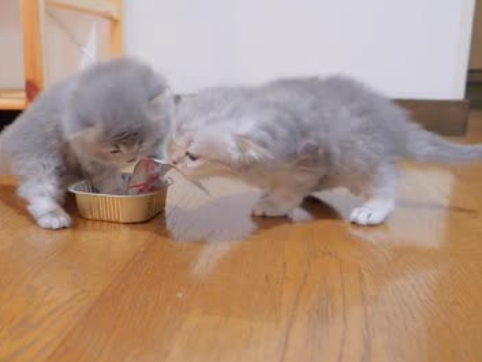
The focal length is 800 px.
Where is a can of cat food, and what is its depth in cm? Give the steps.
Location: (122, 202)
Opposite edges: (77, 204), (165, 200)
Apparent size = sqrt((165 - 77)^2 + (204 - 200)^2) = 88 px
True size: about 8.5 cm
Depth = focal length * true size / apparent size = 800 * 8.5 / 88 = 77.3 cm
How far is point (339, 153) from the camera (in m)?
0.745
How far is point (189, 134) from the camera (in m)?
0.710
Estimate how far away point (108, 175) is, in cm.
79.6
